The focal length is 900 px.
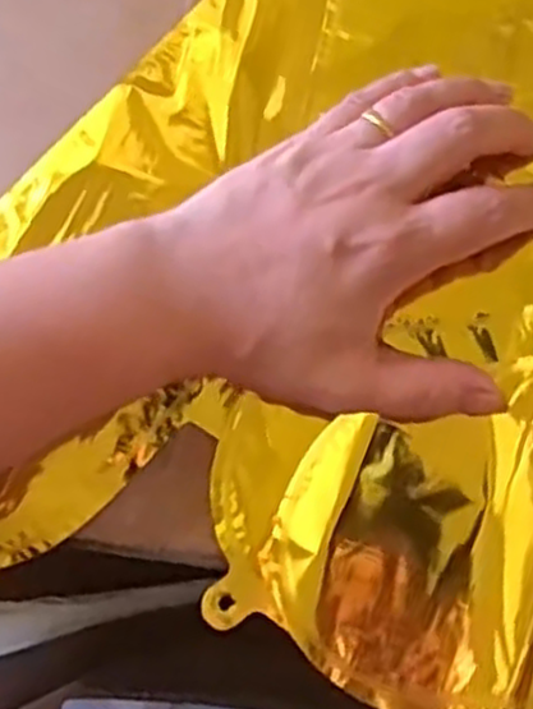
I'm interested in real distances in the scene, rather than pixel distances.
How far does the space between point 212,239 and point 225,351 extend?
3.7cm

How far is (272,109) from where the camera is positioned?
34.7 centimetres

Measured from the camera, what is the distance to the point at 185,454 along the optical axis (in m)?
0.338

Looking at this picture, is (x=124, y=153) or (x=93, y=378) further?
(x=124, y=153)

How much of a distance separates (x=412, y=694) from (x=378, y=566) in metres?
0.041

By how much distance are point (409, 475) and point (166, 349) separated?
0.316 feet

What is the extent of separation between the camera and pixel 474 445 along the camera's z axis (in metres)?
0.319

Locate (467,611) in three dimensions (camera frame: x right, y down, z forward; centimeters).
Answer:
(6.9, 8.7, 31.5)

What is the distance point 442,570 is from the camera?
1.045 feet

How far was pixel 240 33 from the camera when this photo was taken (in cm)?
35.3

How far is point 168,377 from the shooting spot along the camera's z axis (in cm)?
30.6

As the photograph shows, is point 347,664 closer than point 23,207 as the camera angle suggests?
Yes

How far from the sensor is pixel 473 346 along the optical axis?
33.6 centimetres

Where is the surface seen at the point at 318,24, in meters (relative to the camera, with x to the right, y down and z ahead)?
(0.020, -0.132, 0.350)

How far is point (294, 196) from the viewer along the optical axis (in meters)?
0.301

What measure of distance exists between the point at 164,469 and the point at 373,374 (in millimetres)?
87

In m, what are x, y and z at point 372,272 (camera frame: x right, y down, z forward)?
(0.035, -0.027, 0.293)

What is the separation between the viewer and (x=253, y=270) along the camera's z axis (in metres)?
0.293

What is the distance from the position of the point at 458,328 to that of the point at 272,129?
10.5cm

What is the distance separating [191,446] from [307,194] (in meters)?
0.103
